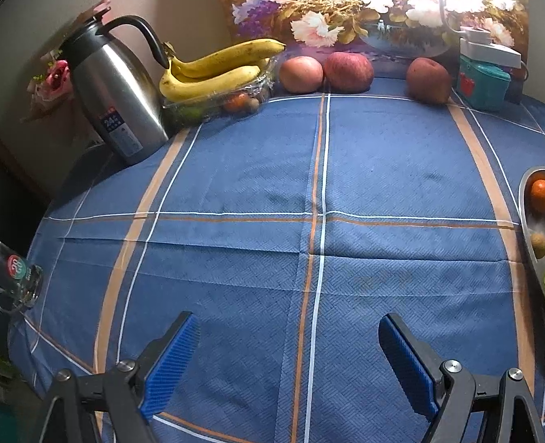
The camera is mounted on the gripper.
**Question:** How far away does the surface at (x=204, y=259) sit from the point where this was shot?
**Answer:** 237 mm

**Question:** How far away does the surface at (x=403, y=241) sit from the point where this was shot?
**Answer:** 200 mm

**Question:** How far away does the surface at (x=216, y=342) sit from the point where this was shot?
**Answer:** 189 mm

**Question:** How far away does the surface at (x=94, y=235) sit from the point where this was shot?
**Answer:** 309 mm

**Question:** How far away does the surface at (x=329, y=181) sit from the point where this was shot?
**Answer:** 254 mm

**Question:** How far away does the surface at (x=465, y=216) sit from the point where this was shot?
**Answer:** 195 mm

